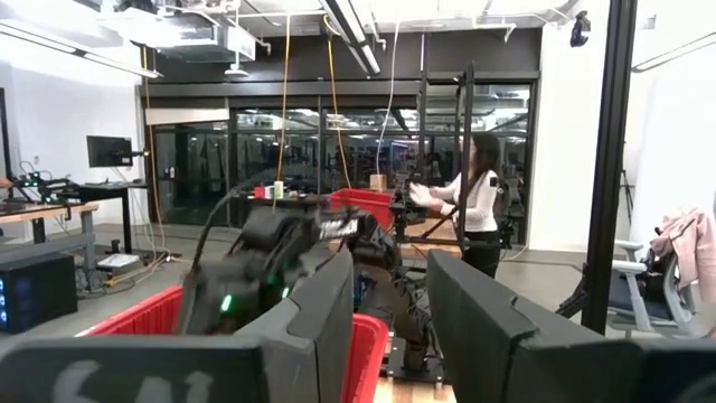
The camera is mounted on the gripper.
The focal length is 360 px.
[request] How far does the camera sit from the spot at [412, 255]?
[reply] 2.08 meters
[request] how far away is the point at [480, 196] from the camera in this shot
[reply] 2.26 meters
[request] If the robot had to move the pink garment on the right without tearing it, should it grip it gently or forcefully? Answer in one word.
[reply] Gently
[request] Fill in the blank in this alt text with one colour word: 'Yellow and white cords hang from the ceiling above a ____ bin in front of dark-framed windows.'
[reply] Red
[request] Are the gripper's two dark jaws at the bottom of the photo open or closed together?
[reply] Open, with a gap between them
